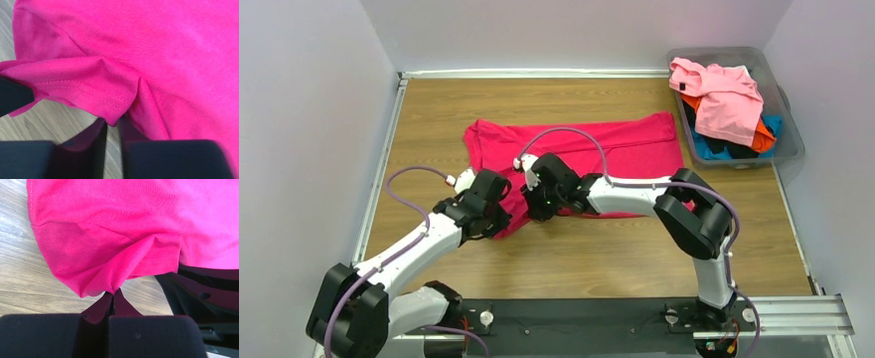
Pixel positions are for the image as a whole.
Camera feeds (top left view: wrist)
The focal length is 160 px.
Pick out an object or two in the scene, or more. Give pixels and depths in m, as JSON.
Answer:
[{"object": "shirt", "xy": [149, 43], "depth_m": 0.139}]

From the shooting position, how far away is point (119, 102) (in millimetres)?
132

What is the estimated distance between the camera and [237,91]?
128 millimetres

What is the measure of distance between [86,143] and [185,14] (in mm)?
125

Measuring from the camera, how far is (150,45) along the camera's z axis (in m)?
0.139

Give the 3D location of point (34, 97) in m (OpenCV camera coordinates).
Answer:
(-0.071, 0.007, 0.133)

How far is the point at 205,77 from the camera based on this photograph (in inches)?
5.19

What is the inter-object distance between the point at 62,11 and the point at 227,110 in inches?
6.70

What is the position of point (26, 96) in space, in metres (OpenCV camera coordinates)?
(-0.073, 0.006, 0.123)

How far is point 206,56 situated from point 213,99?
0.120 feet

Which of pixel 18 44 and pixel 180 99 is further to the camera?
pixel 18 44

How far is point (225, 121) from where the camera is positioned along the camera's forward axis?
0.132 m

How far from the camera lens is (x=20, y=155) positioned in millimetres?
32

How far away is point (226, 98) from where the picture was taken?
0.130 metres

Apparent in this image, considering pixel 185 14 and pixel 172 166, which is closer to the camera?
pixel 172 166

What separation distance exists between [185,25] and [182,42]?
14 millimetres

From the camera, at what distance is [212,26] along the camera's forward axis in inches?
5.03

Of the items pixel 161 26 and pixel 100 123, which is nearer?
pixel 100 123
